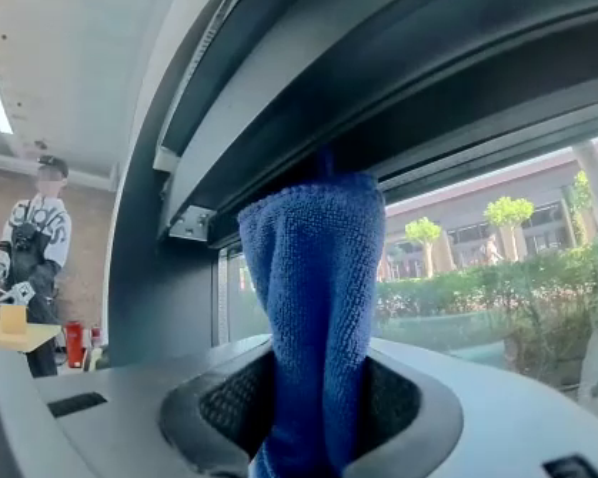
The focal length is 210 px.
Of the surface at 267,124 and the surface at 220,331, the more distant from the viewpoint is the surface at 220,331.
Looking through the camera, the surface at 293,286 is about 79 mm away.
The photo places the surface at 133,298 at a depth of 190 mm.
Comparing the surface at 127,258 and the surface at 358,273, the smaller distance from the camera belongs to the surface at 358,273.
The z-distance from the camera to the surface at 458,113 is 62 mm.
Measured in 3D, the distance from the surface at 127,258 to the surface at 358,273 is 232 mm.
